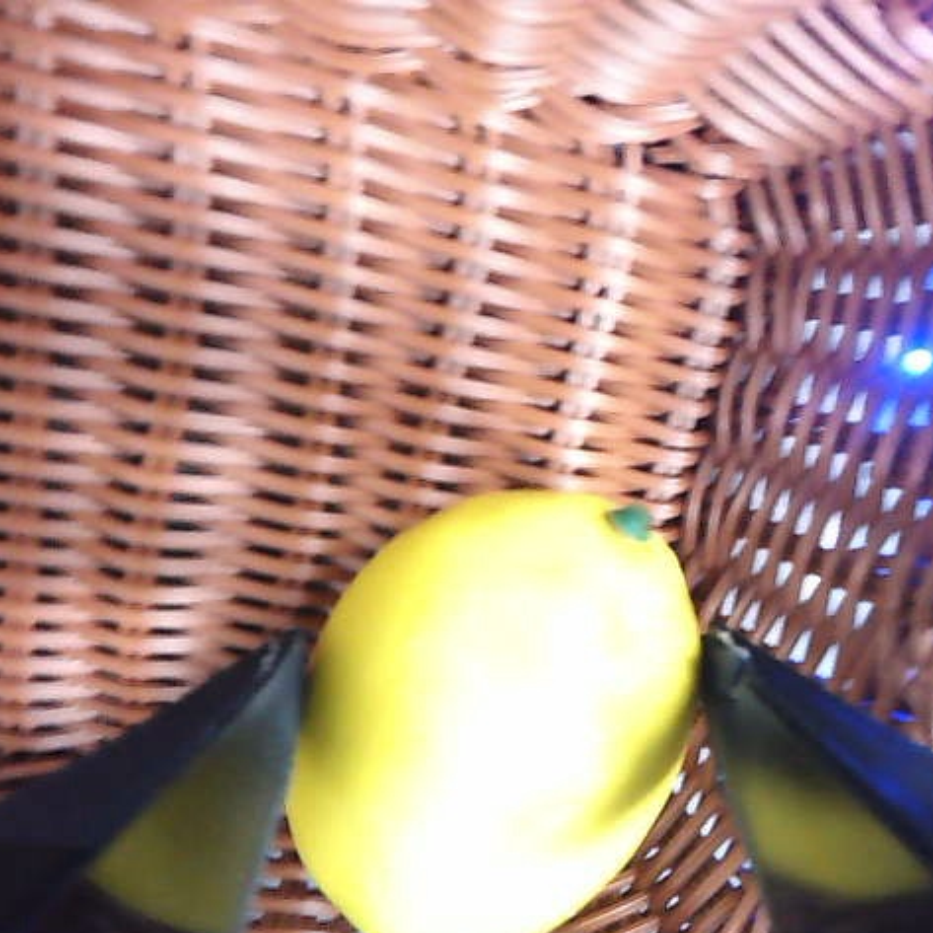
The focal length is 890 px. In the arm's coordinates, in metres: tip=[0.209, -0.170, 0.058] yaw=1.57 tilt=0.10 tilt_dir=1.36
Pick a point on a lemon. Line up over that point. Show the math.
Lemon: pixel (492, 713)
Where the gripper would land: (511, 689)
Error right in the picture ~ -0.003 m
Error up in the picture ~ 0.004 m
Picture right, in the arm's axes = (cos(yaw), sin(yaw)) = (cos(1.57), sin(1.57)) = (0.001, 1.000)
Picture up, in the arm's axes = (-sin(yaw), cos(yaw)) = (-1.000, 0.001)
Move = error right * picture right + error up * picture up = -0.003 * (0.001, 1.000) + 0.004 * (-1.000, 0.001) = (-0.004, -0.003) m
Target = tip + move = (0.209, -0.170) + (-0.004, -0.003) = (0.205, -0.173) m
Length of the move = sqrt((-0.004)**2 + (-0.003)**2) = 0.005 m
Lined up already (within 0.02 m)? 0.005 < 0.02, so yes
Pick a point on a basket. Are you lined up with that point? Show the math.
Basket: pixel (156, 338)
Where the gripper would land: (511, 689)
Error right in the picture ~ -0.051 m
Error up in the picture ~ 0.041 m
Picture right, in the arm's axes = (cos(yaw), sin(yaw)) = (cos(1.57), sin(1.57)) = (0.001, 1.000)
Picture up, in the arm's axes = (-sin(yaw), cos(yaw)) = (-1.000, 0.001)
Move = error right * picture right + error up * picture up = -0.051 * (0.001, 1.000) + 0.041 * (-1.000, 0.001) = (-0.041, -0.051) m
Target = tip + move = (0.209, -0.170) + (-0.041, -0.051) = (0.168, -0.221) m
Length of the move = sqrt((-0.041)**2 + (-0.051)**2) = 0.065 m
Lined up (within 0.02 m)? 0.065 >= 0.02, so no
